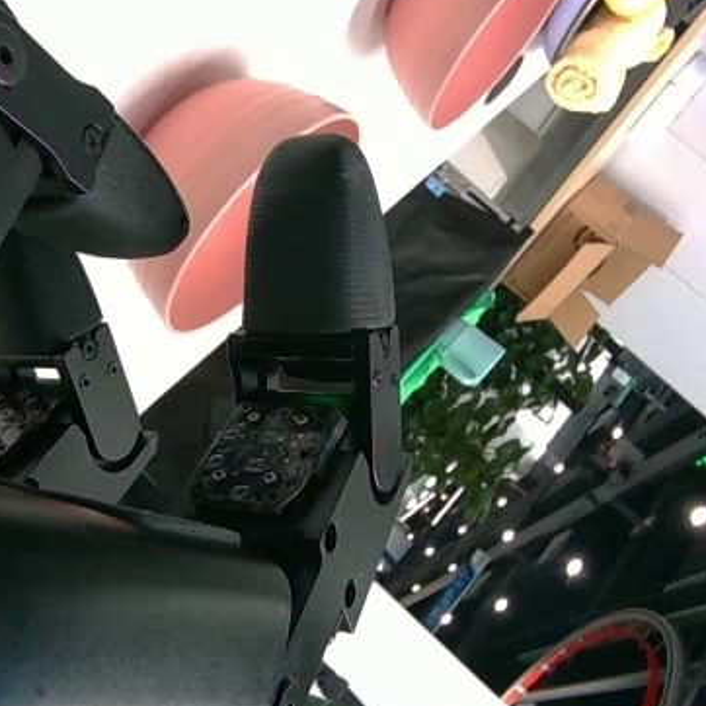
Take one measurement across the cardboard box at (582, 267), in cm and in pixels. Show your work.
Physical size ≈ 48.0 cm
Opposite edges: (528, 321), (643, 207)
Size in the image = √((643 - 528)² + (321 - 207)²) = 162 px
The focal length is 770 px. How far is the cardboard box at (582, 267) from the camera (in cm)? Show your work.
Distance from the camera = focal length × physical size / size in the image = 770 × 48.0 / 162 = 228.1 cm
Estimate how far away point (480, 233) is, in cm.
119.1
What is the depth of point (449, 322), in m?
1.125
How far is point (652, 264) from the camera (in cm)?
226.6
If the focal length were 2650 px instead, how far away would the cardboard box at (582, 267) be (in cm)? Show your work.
Distance from the camera = focal length × physical size / size in the image = 2650 × 48.0 / 162 = 785.2 cm
